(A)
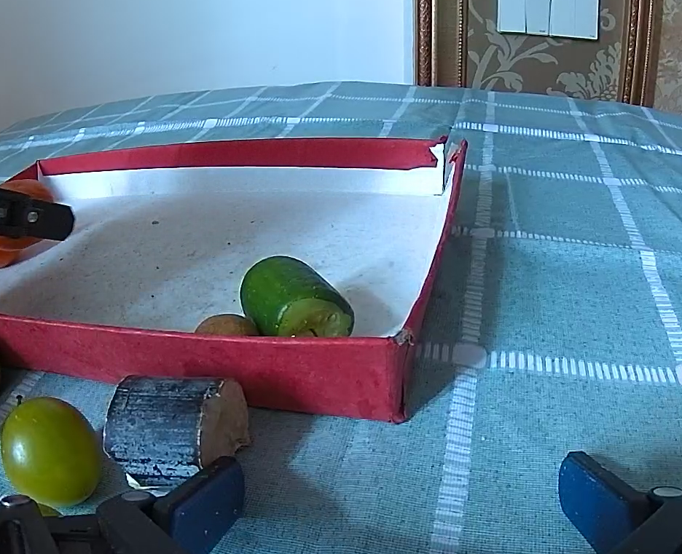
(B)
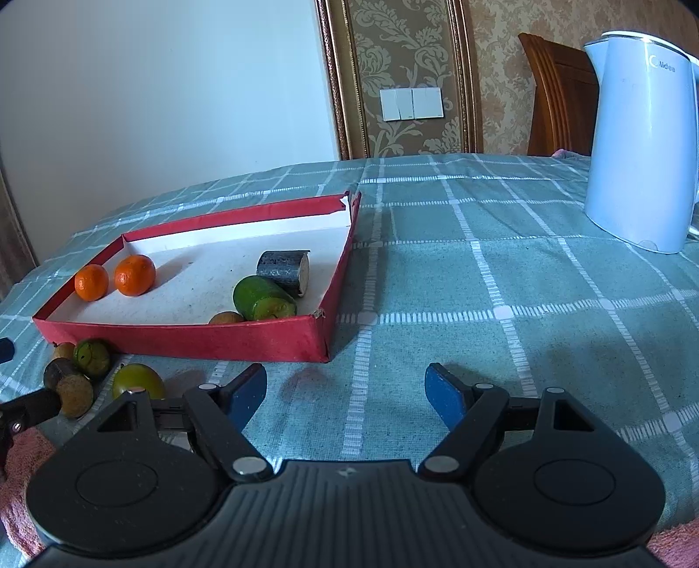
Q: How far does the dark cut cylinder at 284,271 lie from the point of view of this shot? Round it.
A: 0.22m
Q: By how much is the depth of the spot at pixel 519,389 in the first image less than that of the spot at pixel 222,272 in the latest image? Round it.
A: 0.11m
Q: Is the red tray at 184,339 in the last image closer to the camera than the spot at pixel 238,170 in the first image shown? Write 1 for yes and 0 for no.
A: 1
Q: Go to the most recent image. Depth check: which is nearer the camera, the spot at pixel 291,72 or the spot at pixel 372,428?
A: the spot at pixel 372,428
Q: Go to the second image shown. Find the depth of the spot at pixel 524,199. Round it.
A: 0.36m
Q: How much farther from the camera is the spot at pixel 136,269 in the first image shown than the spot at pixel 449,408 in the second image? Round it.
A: 0.17m
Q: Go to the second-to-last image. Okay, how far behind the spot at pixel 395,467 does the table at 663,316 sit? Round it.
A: 0.05m
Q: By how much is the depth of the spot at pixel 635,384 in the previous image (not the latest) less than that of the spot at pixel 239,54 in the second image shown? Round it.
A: 0.51m
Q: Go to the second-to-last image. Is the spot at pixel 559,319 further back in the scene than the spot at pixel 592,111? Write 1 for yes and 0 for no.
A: 0
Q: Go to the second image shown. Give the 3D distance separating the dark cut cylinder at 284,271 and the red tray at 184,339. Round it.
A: 0.08m
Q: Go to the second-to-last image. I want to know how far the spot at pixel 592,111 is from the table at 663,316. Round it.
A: 0.38m
